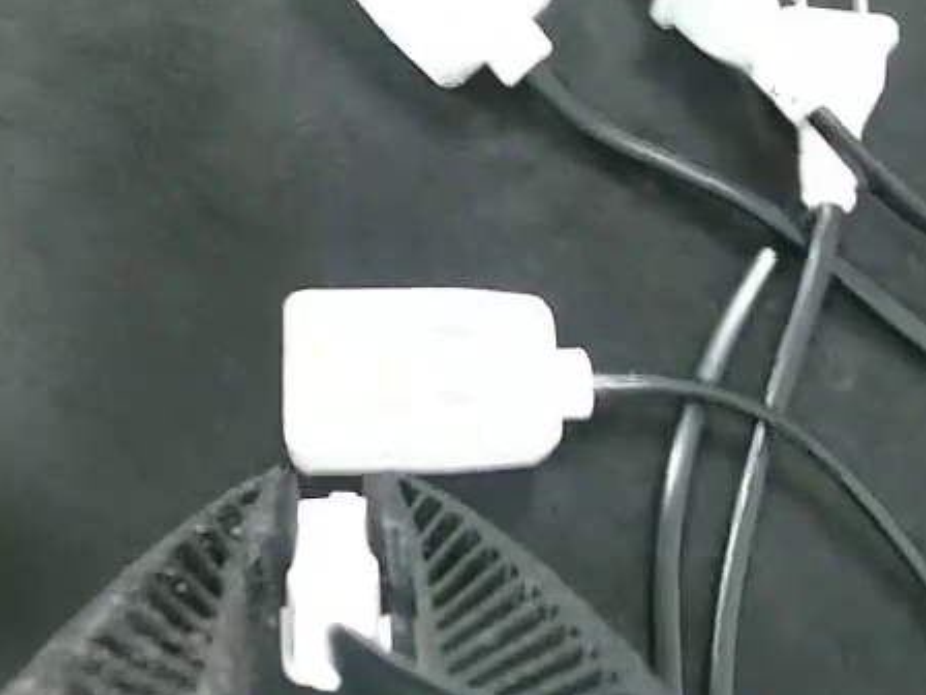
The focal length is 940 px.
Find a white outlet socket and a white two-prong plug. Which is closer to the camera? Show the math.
White outlet socket: at (418, 381), depth: about 16.5 cm
White two-prong plug: at (329, 594), depth: about 11.8 cm
Comparison: 11.8 < 16.5
Answer: white two-prong plug
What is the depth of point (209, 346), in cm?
18.4
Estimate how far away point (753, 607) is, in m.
0.184
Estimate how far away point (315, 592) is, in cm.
11.9
